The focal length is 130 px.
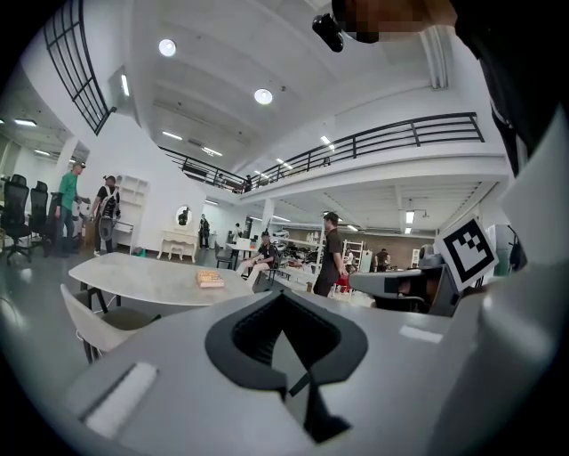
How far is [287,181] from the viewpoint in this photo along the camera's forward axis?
357.9 centimetres

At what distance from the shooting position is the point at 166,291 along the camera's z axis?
55.8 centimetres

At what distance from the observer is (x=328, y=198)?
3.596 metres

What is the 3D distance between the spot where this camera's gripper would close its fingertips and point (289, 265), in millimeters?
4075

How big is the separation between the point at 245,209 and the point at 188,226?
283.3 centimetres

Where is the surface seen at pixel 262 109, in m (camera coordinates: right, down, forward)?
(-0.614, -4.097, 3.856)

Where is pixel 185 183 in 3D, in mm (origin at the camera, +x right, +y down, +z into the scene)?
(-2669, -1205, 3230)

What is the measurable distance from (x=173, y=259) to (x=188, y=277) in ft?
9.951

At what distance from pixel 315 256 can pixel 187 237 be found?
326.8cm

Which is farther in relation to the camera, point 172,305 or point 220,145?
point 220,145

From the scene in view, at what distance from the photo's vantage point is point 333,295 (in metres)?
2.968

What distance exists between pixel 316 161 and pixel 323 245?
2.216 metres

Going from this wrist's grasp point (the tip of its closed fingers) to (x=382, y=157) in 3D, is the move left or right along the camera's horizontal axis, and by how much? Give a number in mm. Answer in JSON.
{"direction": "right", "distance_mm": 1756}

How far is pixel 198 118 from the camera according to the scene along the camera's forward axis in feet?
13.603

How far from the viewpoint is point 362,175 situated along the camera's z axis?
219.8 centimetres

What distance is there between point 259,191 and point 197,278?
401.6cm

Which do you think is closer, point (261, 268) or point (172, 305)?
point (172, 305)

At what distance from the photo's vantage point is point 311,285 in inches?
114.15

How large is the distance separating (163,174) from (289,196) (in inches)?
139.63

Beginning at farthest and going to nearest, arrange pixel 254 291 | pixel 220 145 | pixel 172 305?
pixel 220 145
pixel 254 291
pixel 172 305

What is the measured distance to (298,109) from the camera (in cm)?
357.0

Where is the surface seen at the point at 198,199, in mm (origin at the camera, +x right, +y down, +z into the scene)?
(-2387, -757, 3550)

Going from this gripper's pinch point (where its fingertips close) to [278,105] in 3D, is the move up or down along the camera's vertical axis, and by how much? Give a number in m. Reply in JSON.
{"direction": "up", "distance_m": 4.093}

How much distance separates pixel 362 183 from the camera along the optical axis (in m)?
2.260

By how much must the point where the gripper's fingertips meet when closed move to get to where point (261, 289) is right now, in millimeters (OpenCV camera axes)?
(-397, 1311, 2564)

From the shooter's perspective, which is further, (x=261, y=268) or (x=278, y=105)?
(x=278, y=105)

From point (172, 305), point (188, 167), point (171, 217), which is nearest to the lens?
point (172, 305)
